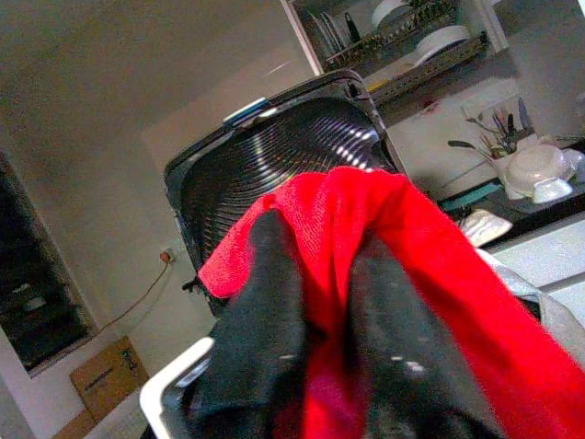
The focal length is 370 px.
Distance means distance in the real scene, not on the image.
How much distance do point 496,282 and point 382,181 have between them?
40mm

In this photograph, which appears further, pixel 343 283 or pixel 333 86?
pixel 333 86

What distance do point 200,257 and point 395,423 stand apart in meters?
0.833

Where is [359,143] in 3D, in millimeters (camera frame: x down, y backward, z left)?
(-160, -779, -139)

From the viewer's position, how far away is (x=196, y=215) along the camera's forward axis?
84.7cm

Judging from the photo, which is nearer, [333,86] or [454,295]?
[454,295]

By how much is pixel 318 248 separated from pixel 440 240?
3.9cm

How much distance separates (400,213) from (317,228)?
30mm

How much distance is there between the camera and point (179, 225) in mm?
842

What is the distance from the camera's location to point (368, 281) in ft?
0.226

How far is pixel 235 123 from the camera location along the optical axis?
775mm

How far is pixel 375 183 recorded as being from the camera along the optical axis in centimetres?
9.5

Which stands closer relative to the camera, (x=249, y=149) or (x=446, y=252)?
(x=446, y=252)

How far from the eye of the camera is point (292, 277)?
68 millimetres

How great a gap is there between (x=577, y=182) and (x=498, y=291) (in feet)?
4.800

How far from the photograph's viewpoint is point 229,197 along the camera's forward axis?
2.713 feet

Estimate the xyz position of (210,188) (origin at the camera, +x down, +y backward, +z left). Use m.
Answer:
(-0.070, -0.829, 0.183)

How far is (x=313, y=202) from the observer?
87 mm

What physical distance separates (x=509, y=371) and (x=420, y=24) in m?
1.497

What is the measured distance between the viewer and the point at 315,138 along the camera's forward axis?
78.4 cm

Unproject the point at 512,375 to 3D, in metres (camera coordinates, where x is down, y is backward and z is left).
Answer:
(0.037, -0.088, -0.052)
